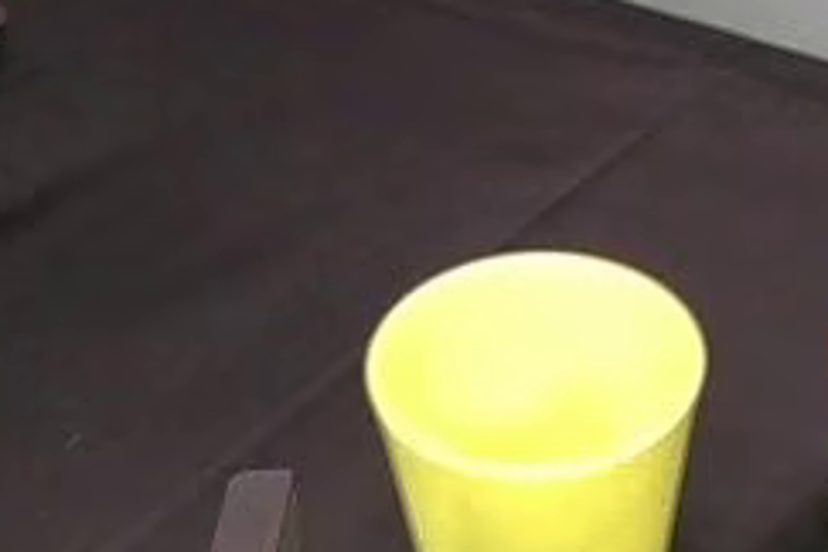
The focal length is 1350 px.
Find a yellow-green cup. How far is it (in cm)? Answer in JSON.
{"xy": [533, 379], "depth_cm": 29.1}
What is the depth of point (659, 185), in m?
0.451
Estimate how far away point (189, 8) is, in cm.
59.4
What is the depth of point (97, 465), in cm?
35.1
